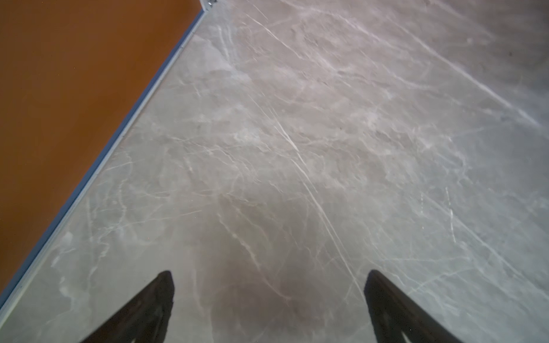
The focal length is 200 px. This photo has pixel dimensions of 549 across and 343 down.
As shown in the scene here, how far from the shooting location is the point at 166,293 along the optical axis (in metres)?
0.09

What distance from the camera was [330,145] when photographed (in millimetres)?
190

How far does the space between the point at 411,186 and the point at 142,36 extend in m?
0.36

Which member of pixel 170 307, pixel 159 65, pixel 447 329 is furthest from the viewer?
pixel 159 65

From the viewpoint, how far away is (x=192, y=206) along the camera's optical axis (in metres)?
0.18

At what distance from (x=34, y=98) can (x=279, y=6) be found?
313mm

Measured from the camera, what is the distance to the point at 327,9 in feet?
0.94

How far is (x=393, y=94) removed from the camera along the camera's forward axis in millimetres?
211

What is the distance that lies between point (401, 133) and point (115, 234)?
273 mm

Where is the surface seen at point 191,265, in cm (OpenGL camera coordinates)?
(-6.5, -6.9, -15.5)

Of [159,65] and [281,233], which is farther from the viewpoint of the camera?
[159,65]

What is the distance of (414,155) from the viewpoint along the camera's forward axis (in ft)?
0.59

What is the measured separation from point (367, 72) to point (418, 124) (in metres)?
0.08

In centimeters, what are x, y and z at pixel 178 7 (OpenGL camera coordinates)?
(-15.7, 24.9, -31.7)

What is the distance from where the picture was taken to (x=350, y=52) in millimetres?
244

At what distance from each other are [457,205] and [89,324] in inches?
11.47

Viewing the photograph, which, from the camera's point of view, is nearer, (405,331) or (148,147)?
(405,331)

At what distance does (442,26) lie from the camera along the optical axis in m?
0.25

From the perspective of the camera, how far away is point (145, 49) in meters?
0.28

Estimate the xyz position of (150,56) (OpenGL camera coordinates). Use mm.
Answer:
(-180, 156, -283)

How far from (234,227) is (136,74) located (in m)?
0.25

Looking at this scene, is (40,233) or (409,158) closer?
(409,158)

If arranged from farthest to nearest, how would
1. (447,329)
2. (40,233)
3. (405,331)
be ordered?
(40,233), (447,329), (405,331)
